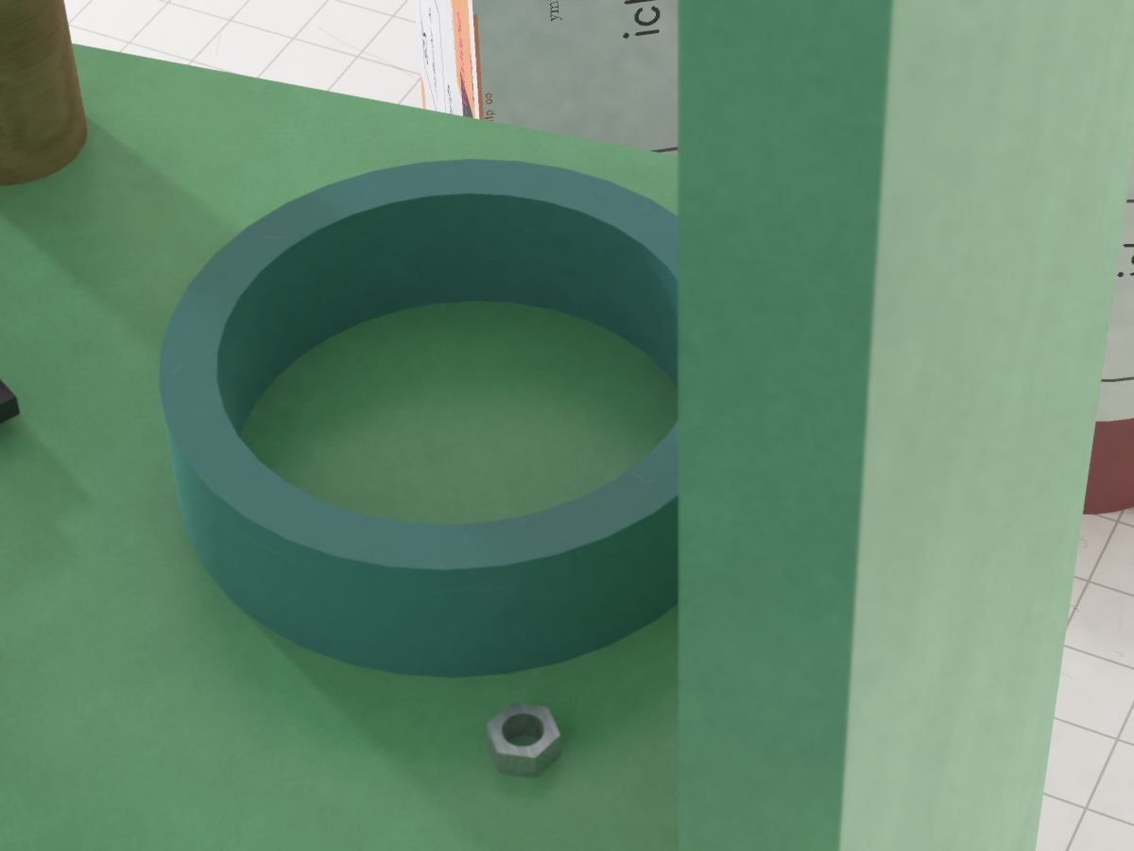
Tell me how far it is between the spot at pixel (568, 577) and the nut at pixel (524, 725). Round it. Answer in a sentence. That's roughly 2 cm.
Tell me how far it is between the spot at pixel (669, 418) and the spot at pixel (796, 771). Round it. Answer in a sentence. That's roughly 18 cm.
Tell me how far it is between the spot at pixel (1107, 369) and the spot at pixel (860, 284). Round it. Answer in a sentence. That's roughly 61 cm.
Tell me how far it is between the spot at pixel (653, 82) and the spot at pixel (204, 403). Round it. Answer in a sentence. That's roughly 41 cm.
